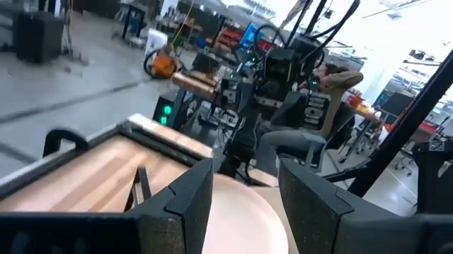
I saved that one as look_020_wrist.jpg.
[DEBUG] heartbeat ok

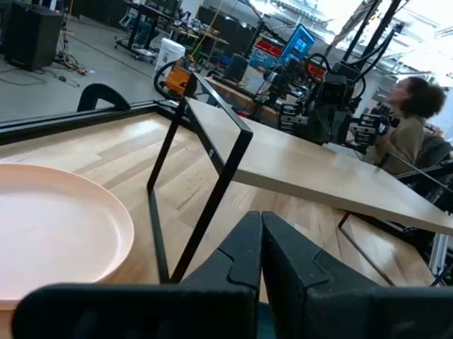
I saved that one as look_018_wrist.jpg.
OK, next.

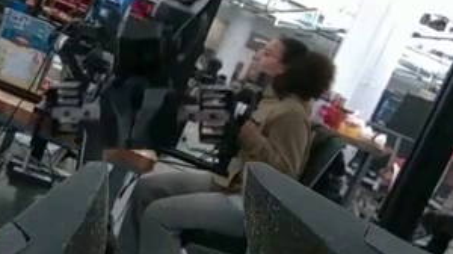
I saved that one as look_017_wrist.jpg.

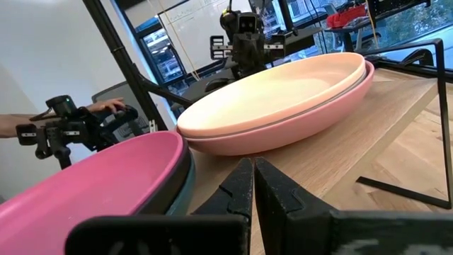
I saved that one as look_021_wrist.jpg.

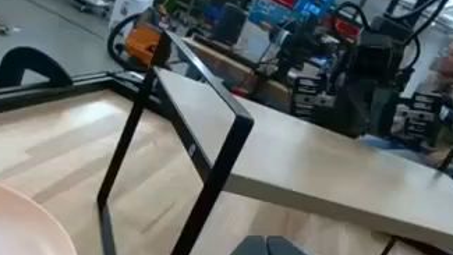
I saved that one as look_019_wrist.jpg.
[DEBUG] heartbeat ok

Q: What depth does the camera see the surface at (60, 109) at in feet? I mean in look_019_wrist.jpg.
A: The surface at (60, 109) sits about 2.0 feet away.
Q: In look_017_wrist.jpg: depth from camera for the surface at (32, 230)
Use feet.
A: I'd estimate 0.2 feet.
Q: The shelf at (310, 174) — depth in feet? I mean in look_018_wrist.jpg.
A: The shelf at (310, 174) sits about 1.1 feet away.
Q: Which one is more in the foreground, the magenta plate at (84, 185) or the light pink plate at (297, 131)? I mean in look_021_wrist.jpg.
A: Should be the light pink plate.
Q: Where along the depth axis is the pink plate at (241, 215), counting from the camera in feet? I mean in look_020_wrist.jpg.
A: It's 1.2 feet away.
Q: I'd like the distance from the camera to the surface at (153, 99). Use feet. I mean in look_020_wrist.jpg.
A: Roughly 11.3 feet.
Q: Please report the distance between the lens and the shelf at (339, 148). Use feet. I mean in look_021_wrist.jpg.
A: Roughly 0.5 feet.
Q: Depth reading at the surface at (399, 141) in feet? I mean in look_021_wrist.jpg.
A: 1.2 feet from the camera.
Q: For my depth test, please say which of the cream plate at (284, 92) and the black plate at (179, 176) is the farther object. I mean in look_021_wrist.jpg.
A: Farther: the cream plate
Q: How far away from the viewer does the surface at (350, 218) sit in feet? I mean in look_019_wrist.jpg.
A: About 0.9 feet from the camera.
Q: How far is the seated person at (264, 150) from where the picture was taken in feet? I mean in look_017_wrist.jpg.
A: 6.1 feet.
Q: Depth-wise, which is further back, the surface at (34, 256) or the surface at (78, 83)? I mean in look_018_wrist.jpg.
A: The surface at (78, 83) is further.
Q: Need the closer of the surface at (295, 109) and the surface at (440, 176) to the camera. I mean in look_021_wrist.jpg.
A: Closer: the surface at (295, 109)
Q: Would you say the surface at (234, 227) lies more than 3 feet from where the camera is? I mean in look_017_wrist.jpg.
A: Yep
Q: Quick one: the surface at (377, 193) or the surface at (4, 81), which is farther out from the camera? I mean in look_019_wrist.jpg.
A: The surface at (4, 81).
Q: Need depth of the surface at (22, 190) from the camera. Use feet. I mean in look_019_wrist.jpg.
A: About 1.4 feet from the camera.
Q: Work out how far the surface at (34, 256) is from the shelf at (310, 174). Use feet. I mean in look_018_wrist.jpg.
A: About 0.9 feet apart.
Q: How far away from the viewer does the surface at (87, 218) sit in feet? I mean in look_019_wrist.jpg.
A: It's 1.4 feet away.
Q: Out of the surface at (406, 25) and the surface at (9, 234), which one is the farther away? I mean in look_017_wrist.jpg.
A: The surface at (406, 25).
